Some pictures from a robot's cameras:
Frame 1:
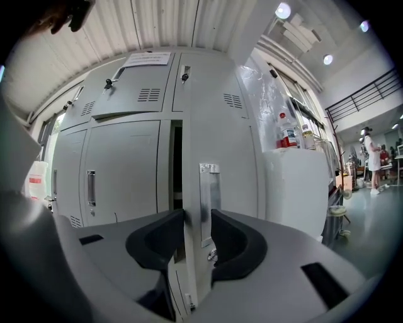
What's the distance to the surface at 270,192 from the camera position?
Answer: Around 10.6 inches.
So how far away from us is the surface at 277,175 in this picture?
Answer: Around 10.1 inches.
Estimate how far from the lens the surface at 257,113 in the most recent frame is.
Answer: Around 16.5 inches.
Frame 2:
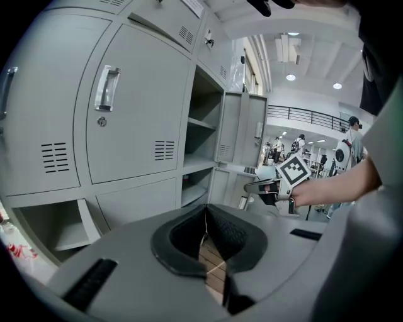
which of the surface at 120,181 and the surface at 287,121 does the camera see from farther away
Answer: The surface at 287,121.
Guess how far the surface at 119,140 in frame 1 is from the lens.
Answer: Around 8.7 inches.
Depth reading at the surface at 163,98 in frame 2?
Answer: Around 9.4 inches.
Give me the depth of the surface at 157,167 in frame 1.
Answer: Around 9.0 inches.
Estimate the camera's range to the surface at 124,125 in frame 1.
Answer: Around 9.0 inches.
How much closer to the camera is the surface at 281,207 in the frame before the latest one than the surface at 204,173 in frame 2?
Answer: 17.7 inches.
